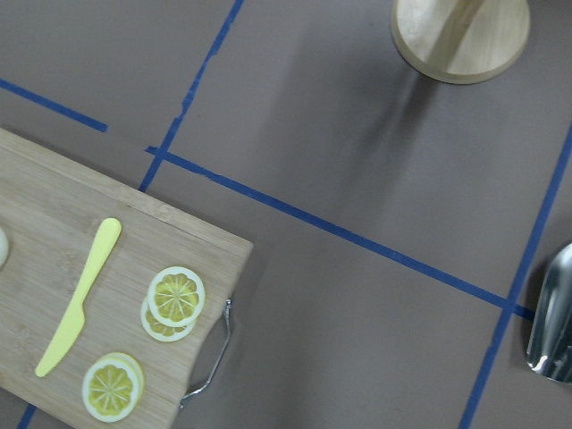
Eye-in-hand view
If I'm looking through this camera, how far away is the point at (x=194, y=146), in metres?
About 0.461 m
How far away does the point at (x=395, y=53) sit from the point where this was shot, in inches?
About 18.2 in
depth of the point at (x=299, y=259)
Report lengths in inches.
About 17.0 in
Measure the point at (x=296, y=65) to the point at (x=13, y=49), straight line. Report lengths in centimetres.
About 34.3 cm
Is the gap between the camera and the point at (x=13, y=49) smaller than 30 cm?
No
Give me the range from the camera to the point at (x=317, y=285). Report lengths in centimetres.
About 42.7 cm
